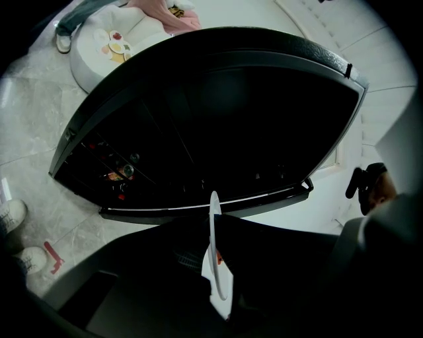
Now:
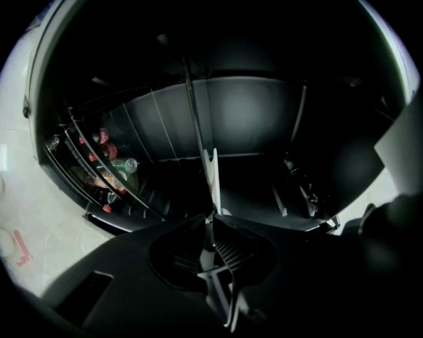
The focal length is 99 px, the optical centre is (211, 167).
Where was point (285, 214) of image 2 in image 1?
[258, 177]
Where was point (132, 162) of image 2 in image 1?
[135, 155]
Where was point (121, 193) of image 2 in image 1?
[132, 180]
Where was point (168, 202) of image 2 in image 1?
[169, 179]
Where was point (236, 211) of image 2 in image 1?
[219, 178]
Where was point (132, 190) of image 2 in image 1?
[143, 170]
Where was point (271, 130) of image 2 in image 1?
[245, 110]
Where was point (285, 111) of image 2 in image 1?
[255, 93]
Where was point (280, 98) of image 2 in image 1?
[248, 83]
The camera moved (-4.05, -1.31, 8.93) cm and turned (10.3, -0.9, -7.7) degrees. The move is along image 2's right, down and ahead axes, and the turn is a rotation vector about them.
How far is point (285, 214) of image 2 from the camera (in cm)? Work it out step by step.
In image 1: (258, 177)
Lens distortion: too large to triangulate
Depth ≈ 20.8 cm
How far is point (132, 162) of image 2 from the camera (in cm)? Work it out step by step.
In image 1: (135, 155)
Lens distortion: too large to triangulate
Depth ≈ 30.4 cm
